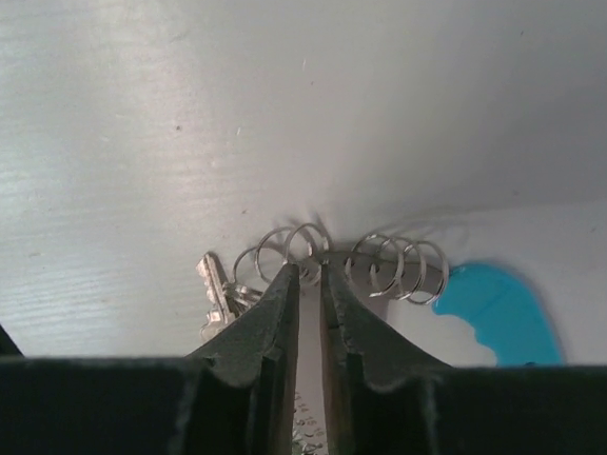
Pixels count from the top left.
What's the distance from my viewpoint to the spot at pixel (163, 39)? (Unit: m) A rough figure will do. ~0.14 m
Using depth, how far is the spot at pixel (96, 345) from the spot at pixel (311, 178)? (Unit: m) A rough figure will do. ~0.14 m
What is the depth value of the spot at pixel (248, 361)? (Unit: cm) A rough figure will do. ~8 cm
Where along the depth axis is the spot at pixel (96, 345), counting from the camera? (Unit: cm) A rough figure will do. ~22 cm
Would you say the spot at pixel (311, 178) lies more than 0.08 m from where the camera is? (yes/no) yes
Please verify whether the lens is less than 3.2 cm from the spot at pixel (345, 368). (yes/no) no
